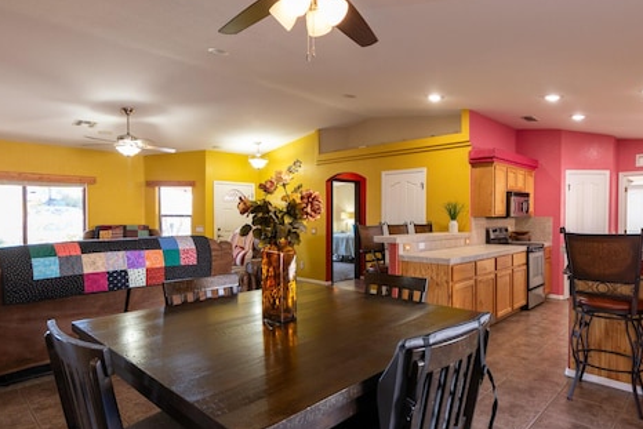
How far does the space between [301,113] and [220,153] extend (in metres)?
2.67

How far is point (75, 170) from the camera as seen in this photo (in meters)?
7.80

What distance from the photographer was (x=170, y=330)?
170cm

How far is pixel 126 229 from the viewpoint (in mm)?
7091

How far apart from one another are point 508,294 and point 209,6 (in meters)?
4.29

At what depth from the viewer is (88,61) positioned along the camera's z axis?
4.17 m

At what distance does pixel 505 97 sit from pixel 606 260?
2.68 meters

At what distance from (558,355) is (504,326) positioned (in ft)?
3.19

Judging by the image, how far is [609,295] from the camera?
8.33ft

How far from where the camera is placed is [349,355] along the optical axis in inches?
52.4

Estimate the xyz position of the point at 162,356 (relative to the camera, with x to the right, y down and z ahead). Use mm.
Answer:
(-534, 486, 1380)

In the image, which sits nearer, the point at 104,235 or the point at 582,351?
the point at 582,351

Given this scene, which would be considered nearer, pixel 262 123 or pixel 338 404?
pixel 338 404

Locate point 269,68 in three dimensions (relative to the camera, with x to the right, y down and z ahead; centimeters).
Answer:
(-53, -156, 439)

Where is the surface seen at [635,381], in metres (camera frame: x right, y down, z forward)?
(2.15, 1.14, 2.45)

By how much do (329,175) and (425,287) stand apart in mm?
5483

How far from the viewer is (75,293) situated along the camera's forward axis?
3.23 meters

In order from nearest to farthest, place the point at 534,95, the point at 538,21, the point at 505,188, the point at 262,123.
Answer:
the point at 538,21, the point at 534,95, the point at 505,188, the point at 262,123

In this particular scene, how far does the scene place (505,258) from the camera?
4.60 m

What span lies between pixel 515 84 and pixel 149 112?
15.9 feet

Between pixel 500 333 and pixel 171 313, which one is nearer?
pixel 171 313

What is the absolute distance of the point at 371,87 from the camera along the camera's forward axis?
15.7ft

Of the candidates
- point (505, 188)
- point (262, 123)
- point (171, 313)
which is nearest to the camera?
point (171, 313)
